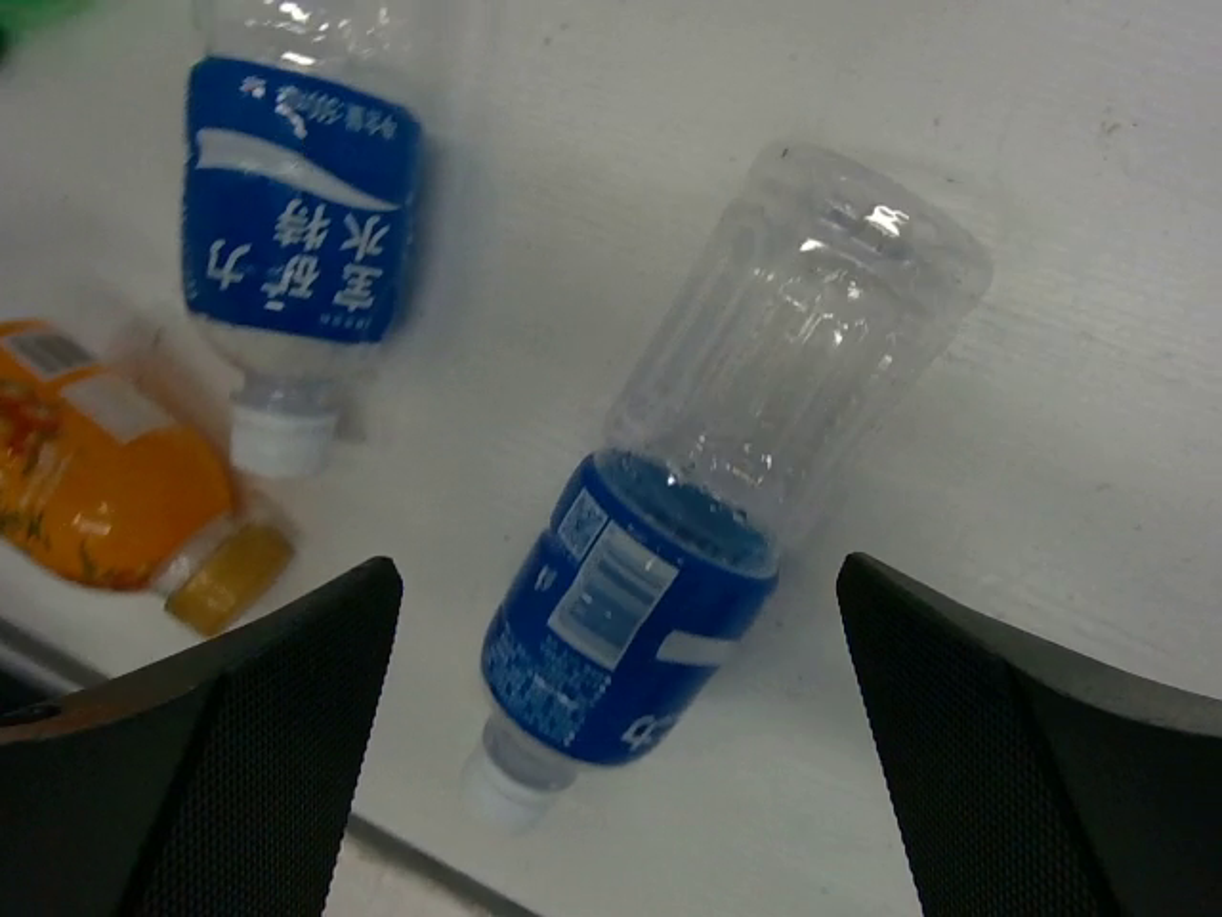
will need to grip the bottle at [829, 287], how wide is it
In m, please.
=> I'd put it at 0.068 metres.
So how long's the bottle at [829, 287]? In m, please.
=> around 0.232 metres
